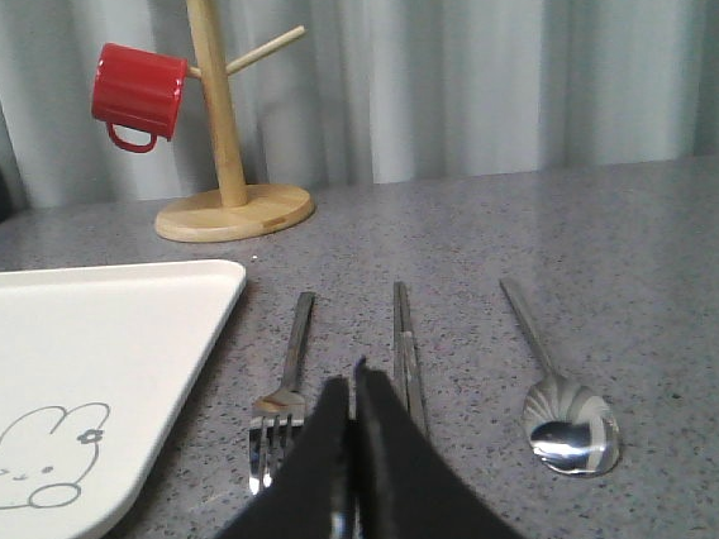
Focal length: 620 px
What is the distance between the camera and pixel 599,290? Don't use digits.
Answer: Three hundred ninety-two millimetres.
How far from pixel 558,516 is pixel 124,136? Don't use digits.
Answer: Five hundred forty-six millimetres.
Give the depth of pixel 124,136 relative to the camera. Don't use digits.
Answer: Six hundred twenty-one millimetres.
Give me the range from the camera to pixel 89,396. Don't use digits.
Answer: Three hundred twenty-one millimetres.
Say how much deeper pixel 582,129 sits than pixel 558,516. Don't use digits.
Answer: Four hundred twenty-nine millimetres.
Need depth of pixel 444,6 from the camera. Don't use digits.
Answer: Six hundred nine millimetres.
